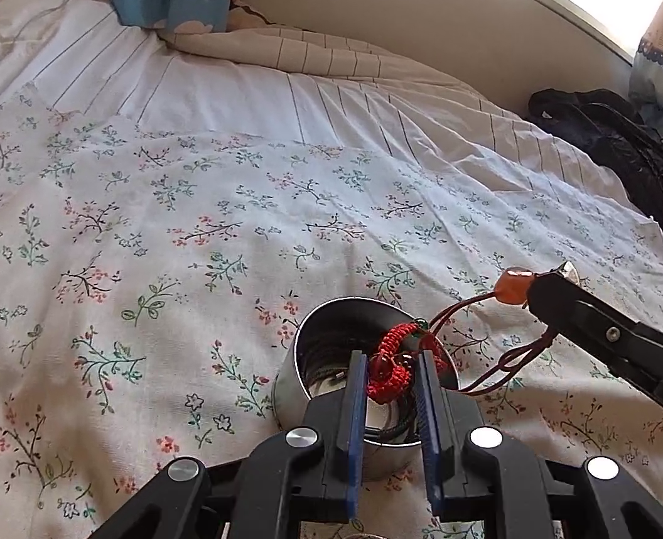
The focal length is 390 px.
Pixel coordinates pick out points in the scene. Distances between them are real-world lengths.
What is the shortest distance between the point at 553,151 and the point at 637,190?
0.883 feet

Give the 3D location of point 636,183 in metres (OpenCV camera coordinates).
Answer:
(0.736, -0.214, 0.711)

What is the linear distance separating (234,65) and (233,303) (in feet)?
2.054

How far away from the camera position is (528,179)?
61.6cm

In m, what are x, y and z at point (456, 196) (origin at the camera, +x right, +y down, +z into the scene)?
(0.166, -0.098, 0.494)

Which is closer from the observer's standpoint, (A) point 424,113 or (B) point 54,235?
(B) point 54,235

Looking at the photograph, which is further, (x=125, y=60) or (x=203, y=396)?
(x=125, y=60)

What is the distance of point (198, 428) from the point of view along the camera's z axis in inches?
7.10

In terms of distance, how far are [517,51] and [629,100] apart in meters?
0.530

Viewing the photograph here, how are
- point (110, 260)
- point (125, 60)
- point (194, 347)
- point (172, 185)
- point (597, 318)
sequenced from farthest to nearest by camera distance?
point (125, 60) > point (172, 185) > point (110, 260) > point (194, 347) > point (597, 318)

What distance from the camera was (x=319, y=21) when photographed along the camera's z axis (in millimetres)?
853

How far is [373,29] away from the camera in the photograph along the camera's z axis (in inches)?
34.60

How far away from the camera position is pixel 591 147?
2.443ft

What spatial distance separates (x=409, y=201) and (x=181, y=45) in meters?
0.616

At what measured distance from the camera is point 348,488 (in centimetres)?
6.7

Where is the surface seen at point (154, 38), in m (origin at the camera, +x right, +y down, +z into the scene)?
(-0.383, -0.468, 0.636)

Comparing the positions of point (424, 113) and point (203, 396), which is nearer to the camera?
point (203, 396)

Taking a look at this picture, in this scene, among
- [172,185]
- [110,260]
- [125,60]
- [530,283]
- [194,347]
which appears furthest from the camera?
[125,60]

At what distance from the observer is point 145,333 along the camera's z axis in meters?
0.208

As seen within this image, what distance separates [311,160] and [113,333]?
341mm

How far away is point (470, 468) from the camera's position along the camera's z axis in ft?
0.225

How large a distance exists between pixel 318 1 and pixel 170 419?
995mm

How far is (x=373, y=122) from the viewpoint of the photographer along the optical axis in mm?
620
